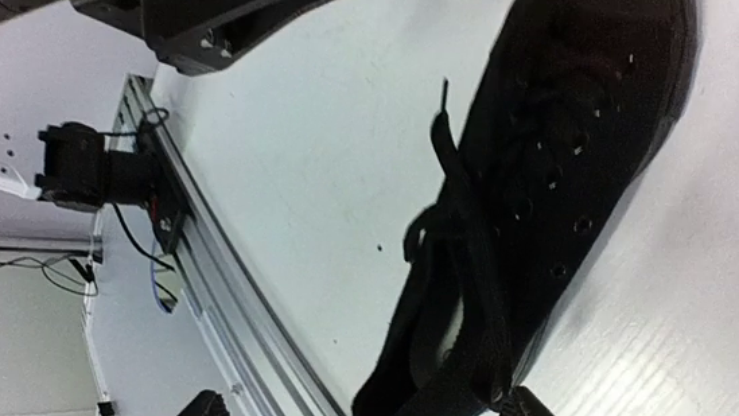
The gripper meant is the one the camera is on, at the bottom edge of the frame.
[INFO] end effector line-up move for the shoe seen at 582,94: right by 77mm; up by 46mm
[INFO] fingers to the shoe seen at 582,94 forward along the gripper's axis: 91mm
